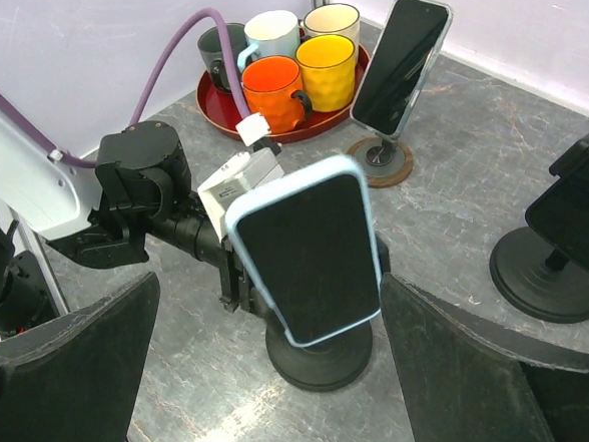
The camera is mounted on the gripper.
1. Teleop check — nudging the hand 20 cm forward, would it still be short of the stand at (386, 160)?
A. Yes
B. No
A
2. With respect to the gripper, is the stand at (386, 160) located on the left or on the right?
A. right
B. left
A
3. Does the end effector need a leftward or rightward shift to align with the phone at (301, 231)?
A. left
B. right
B
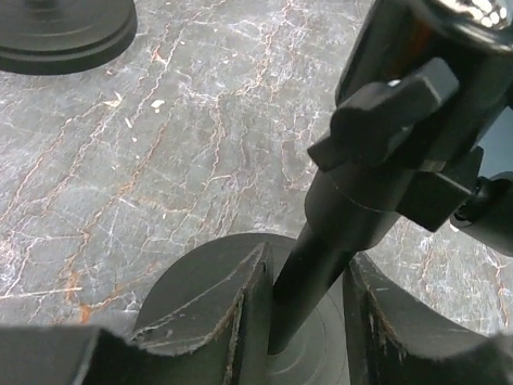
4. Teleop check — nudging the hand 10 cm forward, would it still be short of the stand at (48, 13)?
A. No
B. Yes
B
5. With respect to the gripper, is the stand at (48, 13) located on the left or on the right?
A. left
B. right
A
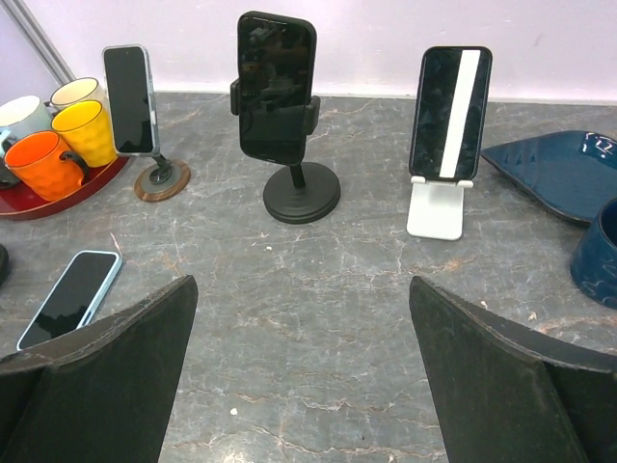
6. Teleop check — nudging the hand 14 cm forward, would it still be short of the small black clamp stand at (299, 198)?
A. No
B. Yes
B
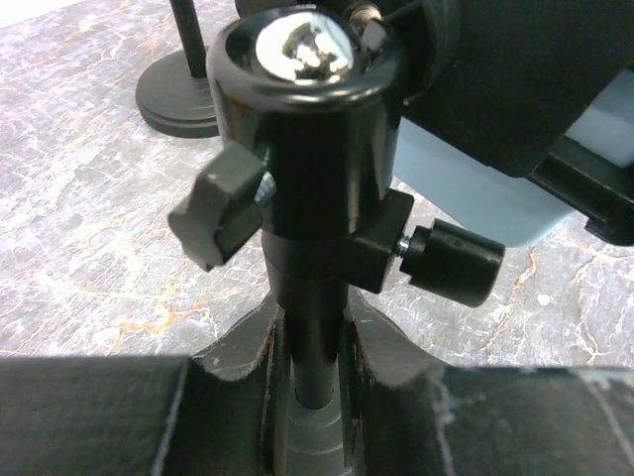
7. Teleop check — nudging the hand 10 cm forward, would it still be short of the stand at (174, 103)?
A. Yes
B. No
A
